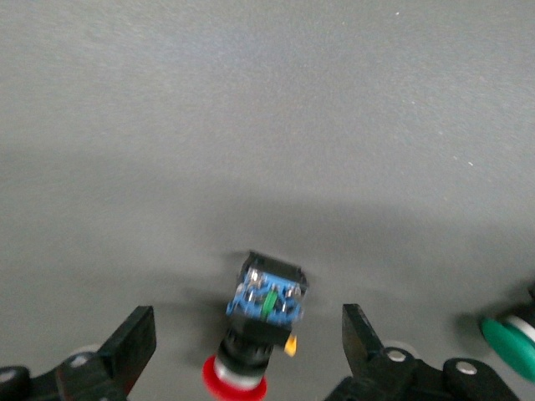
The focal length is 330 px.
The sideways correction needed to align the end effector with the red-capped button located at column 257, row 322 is 0.4 centimetres to the right.
